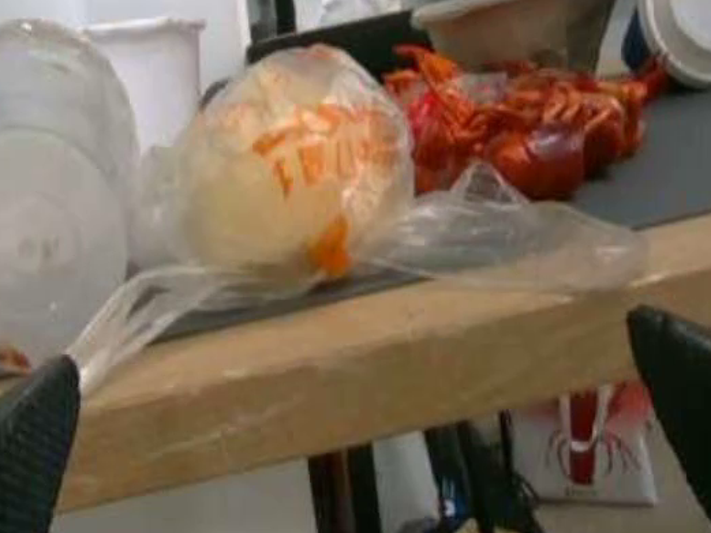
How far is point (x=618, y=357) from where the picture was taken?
Around 18.9 cm.
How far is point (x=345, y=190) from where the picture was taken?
Around 20.1 cm.
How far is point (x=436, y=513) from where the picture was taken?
Around 120.8 cm.
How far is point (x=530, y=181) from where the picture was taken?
Around 25.7 cm.
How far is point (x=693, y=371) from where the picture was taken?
Around 10.5 cm.
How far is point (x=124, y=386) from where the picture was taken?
Around 17.8 cm.
